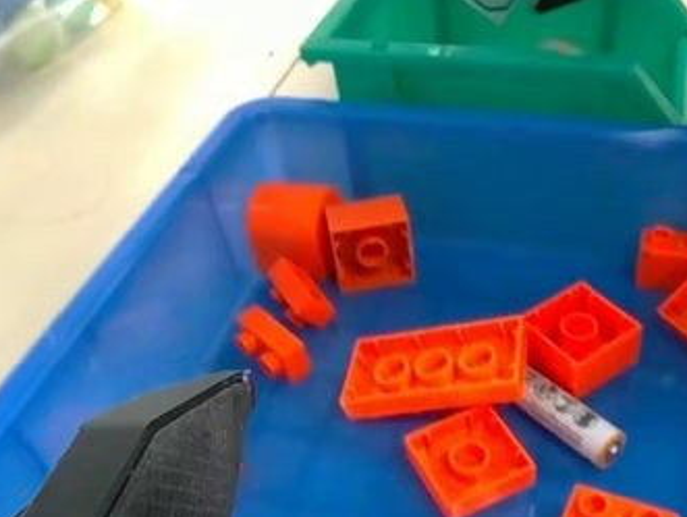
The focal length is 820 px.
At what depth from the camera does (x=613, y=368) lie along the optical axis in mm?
267

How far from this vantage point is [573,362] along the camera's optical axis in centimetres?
25.6

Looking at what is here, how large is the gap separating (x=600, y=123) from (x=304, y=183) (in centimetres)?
11.8

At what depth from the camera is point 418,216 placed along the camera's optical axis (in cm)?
33.8

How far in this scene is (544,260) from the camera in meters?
0.323

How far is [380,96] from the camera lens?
13.46 inches

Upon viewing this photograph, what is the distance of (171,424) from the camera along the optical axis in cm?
8.0

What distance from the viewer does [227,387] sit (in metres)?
0.097

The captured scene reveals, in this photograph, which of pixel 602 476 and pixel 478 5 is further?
pixel 478 5

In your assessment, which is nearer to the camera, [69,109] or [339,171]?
[339,171]

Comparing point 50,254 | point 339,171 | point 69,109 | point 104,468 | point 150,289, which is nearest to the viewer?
point 104,468

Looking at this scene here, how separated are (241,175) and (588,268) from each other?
0.140 metres

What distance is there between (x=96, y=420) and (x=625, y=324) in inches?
8.62

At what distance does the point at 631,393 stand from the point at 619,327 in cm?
2.3

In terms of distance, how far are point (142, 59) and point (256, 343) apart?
1.040 ft

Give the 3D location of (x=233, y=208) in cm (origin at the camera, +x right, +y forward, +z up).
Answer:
(-4.1, 32.3, 1.8)

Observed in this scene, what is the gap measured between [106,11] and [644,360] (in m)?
0.476

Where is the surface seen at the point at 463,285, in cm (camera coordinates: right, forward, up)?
(4.8, 32.0, -1.1)

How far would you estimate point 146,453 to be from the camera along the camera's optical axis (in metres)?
0.073

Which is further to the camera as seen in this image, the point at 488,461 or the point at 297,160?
the point at 297,160

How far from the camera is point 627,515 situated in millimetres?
213

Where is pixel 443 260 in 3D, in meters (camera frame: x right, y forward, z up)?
(0.041, 0.332, -0.001)

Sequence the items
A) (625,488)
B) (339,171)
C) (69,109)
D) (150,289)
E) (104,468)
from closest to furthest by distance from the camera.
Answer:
(104,468) → (625,488) → (150,289) → (339,171) → (69,109)
